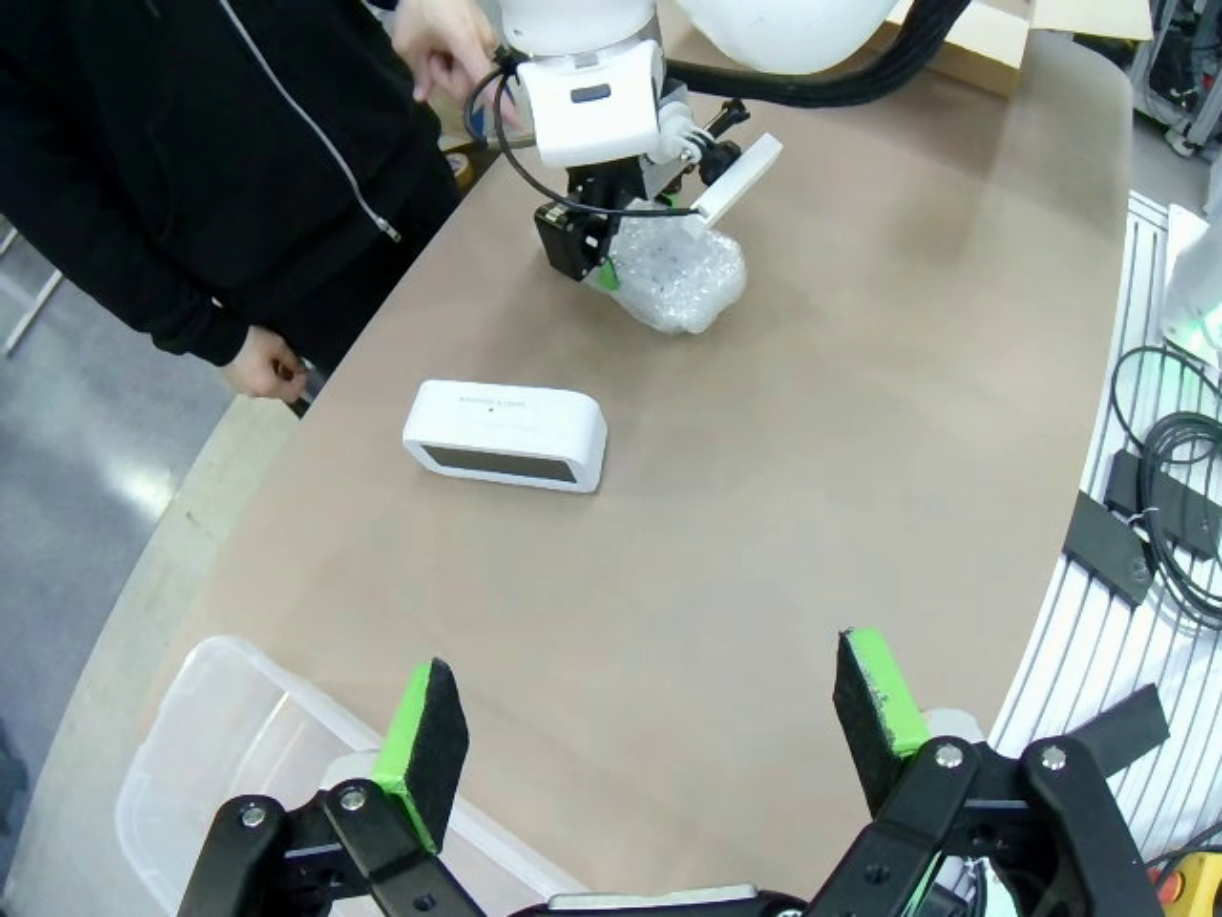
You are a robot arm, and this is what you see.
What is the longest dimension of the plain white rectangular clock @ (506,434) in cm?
13.8 cm.
